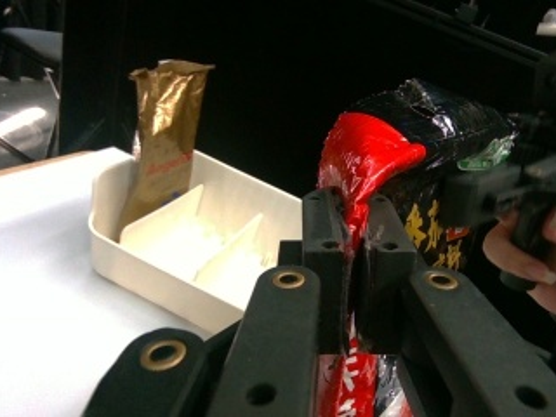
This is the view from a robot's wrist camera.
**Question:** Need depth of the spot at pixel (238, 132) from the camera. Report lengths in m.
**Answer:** Depth: 1.21 m.

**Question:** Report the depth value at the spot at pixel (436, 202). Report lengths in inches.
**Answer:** It's about 6 in away.

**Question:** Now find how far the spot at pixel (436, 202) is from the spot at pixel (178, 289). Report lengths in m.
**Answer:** Just about 0.22 m.

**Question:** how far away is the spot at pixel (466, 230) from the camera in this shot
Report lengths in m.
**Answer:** Close to 0.18 m.

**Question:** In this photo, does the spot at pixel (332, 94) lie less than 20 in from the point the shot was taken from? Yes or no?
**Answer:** No.

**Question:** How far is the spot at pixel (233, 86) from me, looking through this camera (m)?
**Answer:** It's roughly 1.17 m from the lens.

